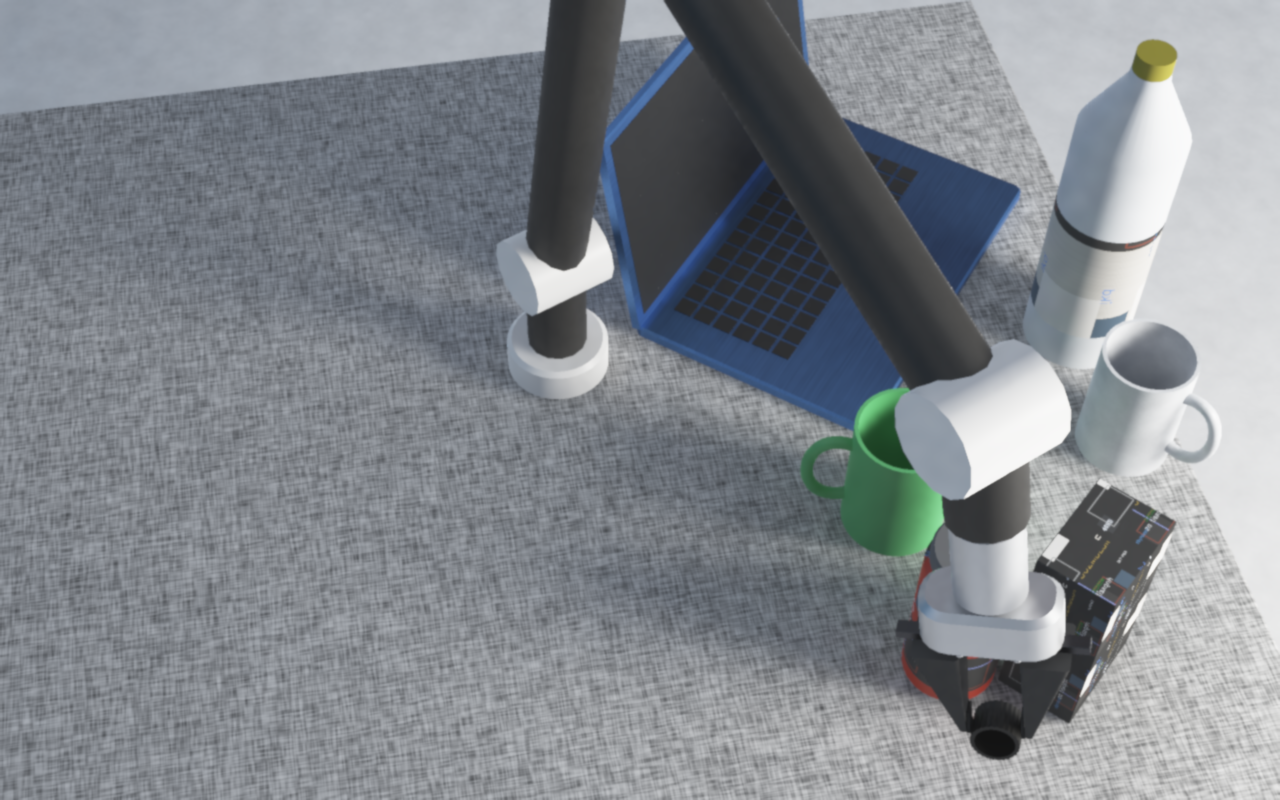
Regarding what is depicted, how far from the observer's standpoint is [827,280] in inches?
63.16

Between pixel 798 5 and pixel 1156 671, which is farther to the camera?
pixel 798 5

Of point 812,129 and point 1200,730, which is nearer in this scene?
point 812,129

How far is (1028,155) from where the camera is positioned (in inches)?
67.91

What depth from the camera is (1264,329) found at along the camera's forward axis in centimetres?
260.1

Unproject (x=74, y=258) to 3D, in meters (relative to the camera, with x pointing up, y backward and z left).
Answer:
(0.126, -1.628, 0.503)

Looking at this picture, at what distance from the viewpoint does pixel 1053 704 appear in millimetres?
1343

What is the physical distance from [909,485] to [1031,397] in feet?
1.29

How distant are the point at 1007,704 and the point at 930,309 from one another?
0.981ft

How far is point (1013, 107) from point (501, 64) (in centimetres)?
49.9

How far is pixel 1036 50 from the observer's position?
2972mm

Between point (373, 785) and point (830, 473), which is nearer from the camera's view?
point (373, 785)

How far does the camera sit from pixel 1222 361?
256.2 centimetres

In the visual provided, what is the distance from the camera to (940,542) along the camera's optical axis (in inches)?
49.70

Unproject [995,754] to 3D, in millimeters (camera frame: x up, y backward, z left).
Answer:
(-224, -1157, -224)

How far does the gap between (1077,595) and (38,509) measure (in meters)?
0.81

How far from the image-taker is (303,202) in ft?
5.49

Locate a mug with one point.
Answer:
(877, 488)
